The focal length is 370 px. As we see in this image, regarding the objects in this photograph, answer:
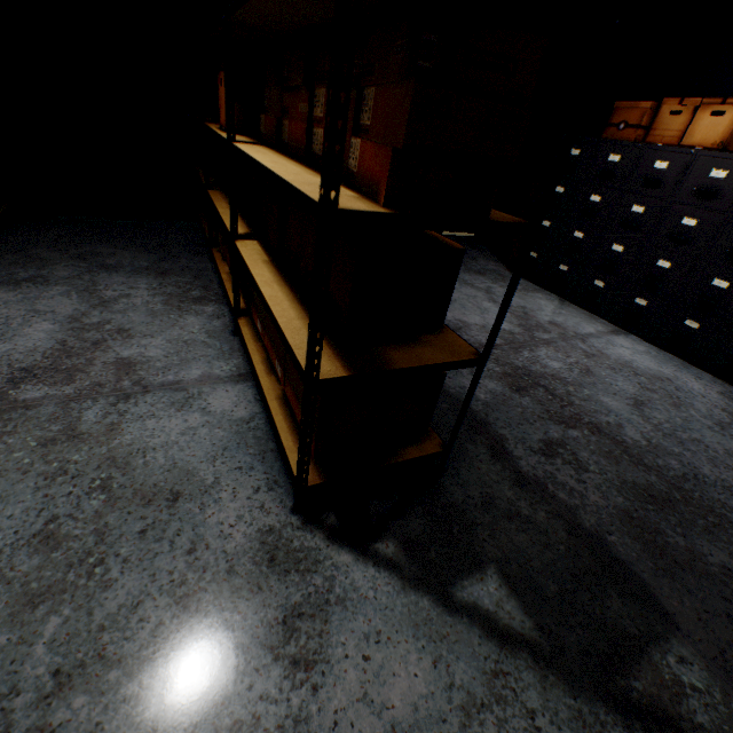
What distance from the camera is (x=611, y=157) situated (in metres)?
3.10

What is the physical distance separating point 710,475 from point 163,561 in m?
2.29

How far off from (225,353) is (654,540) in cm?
202

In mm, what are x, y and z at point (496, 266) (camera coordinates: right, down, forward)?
(1516, -1169, 4273)

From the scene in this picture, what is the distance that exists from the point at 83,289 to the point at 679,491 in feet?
10.9

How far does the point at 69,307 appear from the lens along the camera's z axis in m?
2.05

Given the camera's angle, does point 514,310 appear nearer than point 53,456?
No

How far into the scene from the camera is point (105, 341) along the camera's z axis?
183 centimetres

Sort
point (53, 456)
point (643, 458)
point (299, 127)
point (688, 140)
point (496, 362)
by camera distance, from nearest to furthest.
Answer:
1. point (53, 456)
2. point (299, 127)
3. point (643, 458)
4. point (496, 362)
5. point (688, 140)

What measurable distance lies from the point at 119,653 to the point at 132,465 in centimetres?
58

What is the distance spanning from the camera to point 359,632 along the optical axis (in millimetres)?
955

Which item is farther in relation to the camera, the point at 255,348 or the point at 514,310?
the point at 514,310

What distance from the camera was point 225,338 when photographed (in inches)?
80.2

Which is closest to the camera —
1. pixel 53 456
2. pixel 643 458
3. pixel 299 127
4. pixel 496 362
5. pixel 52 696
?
pixel 52 696

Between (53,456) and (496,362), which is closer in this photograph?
(53,456)

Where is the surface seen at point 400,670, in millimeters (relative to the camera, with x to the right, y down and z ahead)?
(83, 748, 901)

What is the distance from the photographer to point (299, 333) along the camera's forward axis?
113 centimetres

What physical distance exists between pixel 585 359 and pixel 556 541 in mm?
1681

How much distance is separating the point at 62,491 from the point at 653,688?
5.80 ft

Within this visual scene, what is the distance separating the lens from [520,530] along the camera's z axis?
1295 millimetres

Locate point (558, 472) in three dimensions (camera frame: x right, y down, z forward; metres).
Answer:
(0.82, 0.45, 1.57)

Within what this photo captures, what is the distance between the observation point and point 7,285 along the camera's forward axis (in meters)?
2.14

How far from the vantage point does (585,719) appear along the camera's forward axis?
879mm
